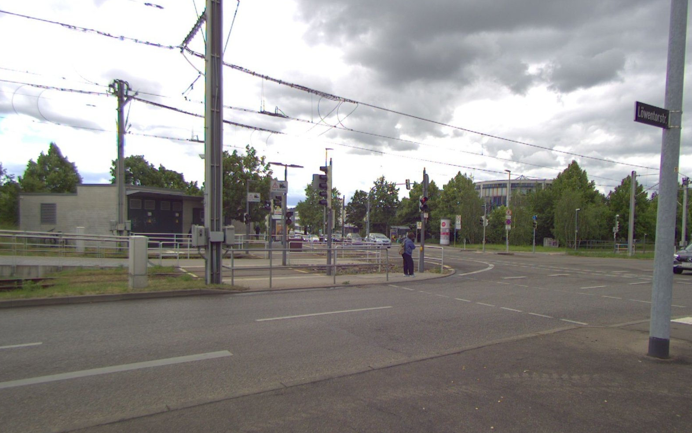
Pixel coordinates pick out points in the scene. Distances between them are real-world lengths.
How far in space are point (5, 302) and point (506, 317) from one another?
30.3 ft

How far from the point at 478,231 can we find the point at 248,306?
2307 inches

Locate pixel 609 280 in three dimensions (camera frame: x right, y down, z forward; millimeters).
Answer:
(8865, 2062, 14396)

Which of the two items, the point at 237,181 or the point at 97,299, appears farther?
the point at 237,181

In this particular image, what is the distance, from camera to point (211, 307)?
8102 millimetres

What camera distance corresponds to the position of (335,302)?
8913 mm

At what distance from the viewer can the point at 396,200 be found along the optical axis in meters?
76.8

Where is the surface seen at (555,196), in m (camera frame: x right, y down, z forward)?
(30.91, -2.85, 63.56)

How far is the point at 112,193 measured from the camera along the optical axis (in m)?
27.1

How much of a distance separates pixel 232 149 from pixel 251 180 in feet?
9.25

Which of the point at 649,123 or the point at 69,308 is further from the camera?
the point at 69,308

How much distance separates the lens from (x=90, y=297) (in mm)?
8816

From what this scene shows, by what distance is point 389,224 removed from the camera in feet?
244

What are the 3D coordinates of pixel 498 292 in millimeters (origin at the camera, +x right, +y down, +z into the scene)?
(3831, 1836, 10772)

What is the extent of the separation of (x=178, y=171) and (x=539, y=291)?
58234 mm

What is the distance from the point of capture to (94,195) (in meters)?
27.4

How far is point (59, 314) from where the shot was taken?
23.7ft

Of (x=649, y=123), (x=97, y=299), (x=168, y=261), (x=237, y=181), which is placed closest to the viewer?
(x=649, y=123)

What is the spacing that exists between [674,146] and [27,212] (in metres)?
34.5

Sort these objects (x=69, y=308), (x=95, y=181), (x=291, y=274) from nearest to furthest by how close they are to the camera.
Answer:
(x=69, y=308) → (x=291, y=274) → (x=95, y=181)

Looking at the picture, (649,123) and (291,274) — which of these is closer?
(649,123)

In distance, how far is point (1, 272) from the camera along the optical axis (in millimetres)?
13363

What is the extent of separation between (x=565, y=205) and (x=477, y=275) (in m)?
47.1
